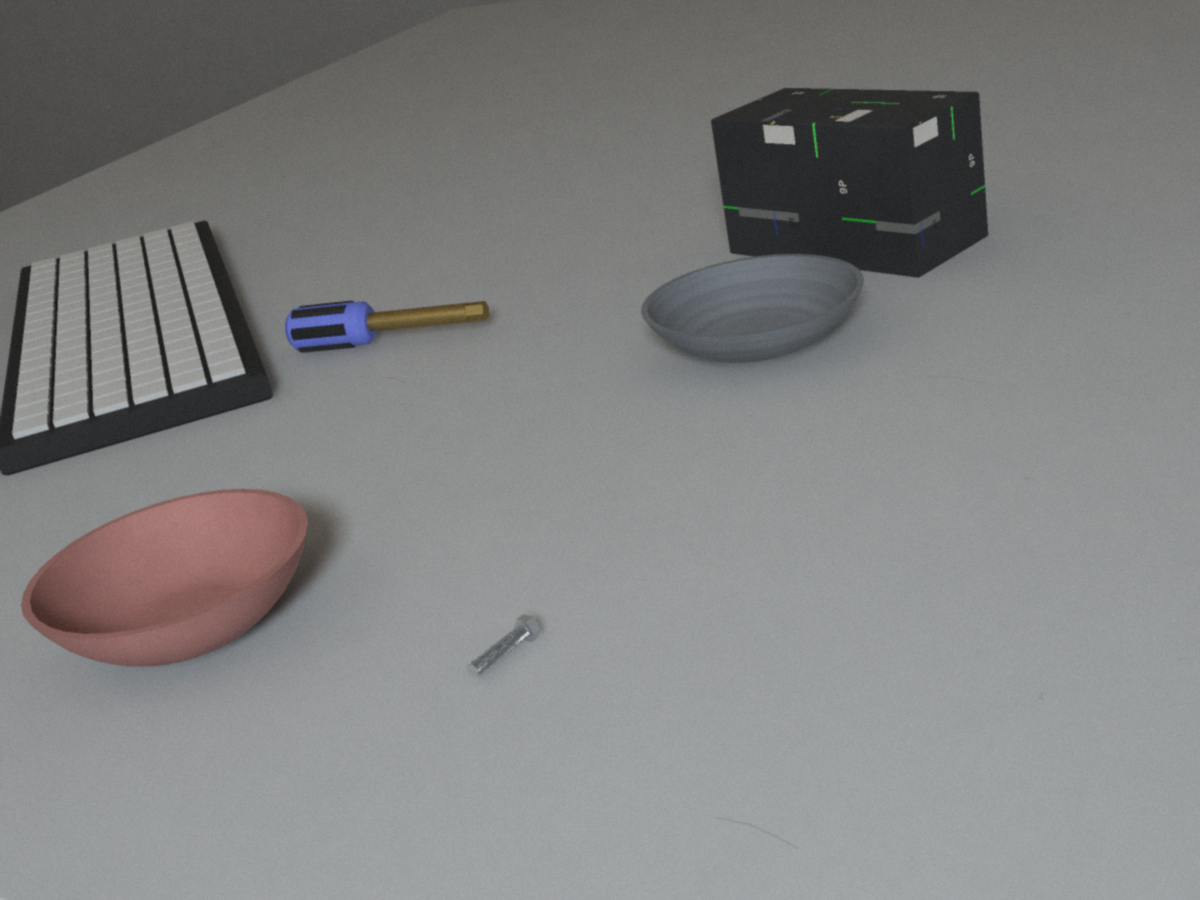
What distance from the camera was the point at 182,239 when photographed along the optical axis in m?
0.951

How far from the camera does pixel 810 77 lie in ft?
3.703

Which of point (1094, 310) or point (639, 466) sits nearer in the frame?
point (639, 466)

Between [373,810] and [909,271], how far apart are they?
1.342 feet

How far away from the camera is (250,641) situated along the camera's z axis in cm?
48.9

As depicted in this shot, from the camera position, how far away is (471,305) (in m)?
0.720

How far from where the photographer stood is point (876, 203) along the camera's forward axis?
0.685 metres

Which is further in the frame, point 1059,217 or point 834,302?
point 1059,217

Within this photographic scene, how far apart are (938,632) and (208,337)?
46.3 centimetres

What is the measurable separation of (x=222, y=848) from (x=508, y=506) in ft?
0.629

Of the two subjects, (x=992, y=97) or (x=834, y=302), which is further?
(x=992, y=97)

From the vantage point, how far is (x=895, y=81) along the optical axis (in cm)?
106.4

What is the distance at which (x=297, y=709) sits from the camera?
44.6 cm

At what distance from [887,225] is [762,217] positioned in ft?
0.259

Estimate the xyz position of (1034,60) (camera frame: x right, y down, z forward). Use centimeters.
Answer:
(32.0, -28.7, 104.4)

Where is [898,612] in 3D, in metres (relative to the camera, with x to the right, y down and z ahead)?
(0.092, 0.050, 0.434)

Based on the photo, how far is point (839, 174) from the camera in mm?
694
